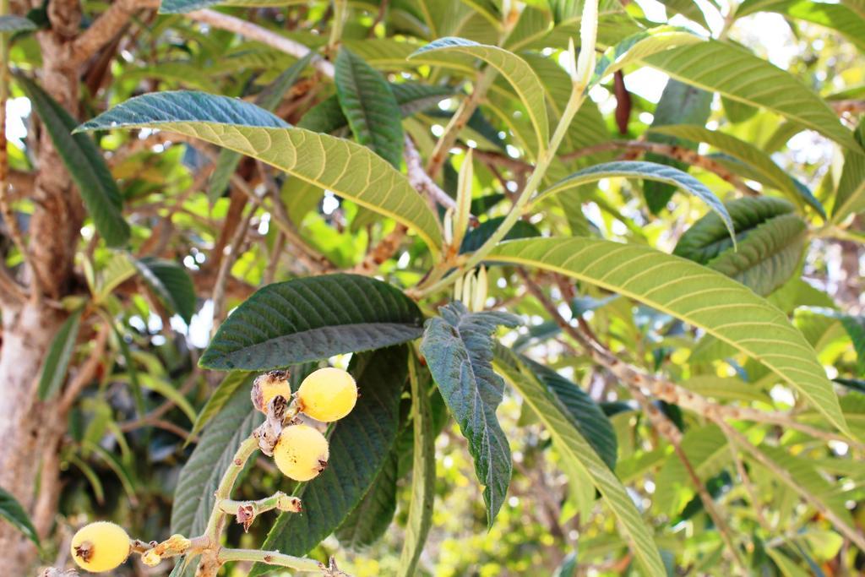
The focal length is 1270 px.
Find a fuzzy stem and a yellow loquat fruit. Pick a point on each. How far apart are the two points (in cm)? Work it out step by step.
Fuzzy stem: pixel (272, 559), depth ≈ 64.7 cm
Yellow loquat fruit: pixel (301, 453), depth ≈ 62.1 cm
Offset across the image ≈ 6.0 cm
Depth offset = 64.7 - 62.1 = 2.6 cm
Distance = sqrt(offset across the image^2 + depth offset^2) = sqrt(6.0^2 + 2.6^2) = 6.5 cm
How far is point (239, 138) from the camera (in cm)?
81.0
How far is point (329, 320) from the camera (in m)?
0.880
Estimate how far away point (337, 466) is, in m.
0.885
